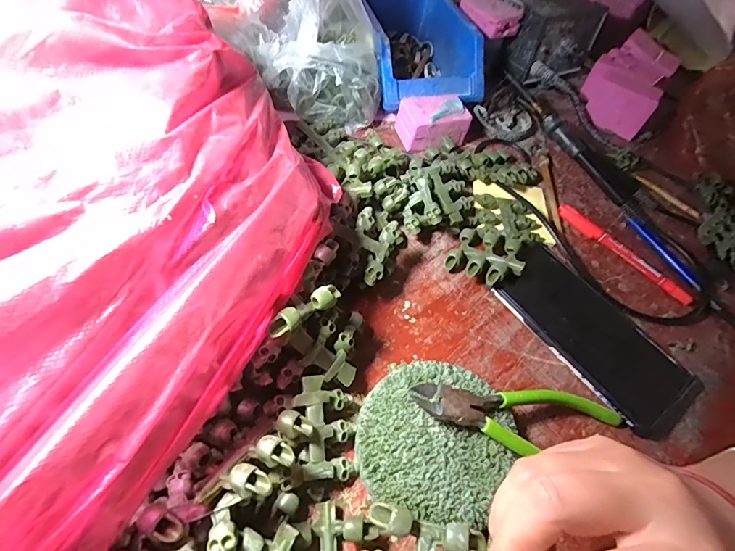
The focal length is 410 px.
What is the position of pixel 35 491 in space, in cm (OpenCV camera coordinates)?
(-12.0, 7.8, 15.0)

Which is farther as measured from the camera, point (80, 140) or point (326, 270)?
point (326, 270)

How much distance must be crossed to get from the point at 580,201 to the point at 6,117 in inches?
18.39

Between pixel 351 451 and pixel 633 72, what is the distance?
55.8cm

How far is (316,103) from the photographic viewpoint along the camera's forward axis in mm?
429

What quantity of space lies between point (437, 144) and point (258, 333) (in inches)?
12.11

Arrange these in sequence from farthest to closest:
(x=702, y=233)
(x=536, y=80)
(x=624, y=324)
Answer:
(x=536, y=80) → (x=702, y=233) → (x=624, y=324)

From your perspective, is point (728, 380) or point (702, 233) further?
point (702, 233)

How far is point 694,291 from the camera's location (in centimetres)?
38.3

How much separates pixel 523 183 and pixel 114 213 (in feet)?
1.230

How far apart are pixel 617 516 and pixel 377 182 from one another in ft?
0.937

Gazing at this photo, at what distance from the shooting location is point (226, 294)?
205 millimetres

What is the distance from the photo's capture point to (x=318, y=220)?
0.856 ft

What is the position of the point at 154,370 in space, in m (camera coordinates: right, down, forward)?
(-0.092, 0.041, 0.179)

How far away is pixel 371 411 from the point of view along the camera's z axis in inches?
10.65

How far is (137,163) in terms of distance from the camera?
199 millimetres

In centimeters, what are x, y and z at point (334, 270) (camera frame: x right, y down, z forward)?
(-2.5, -0.4, 31.2)

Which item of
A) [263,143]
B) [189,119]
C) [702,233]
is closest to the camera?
[189,119]

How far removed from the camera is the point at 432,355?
0.318 meters

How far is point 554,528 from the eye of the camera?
0.159 m

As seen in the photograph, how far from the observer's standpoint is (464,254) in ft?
1.214

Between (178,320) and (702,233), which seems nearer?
(178,320)
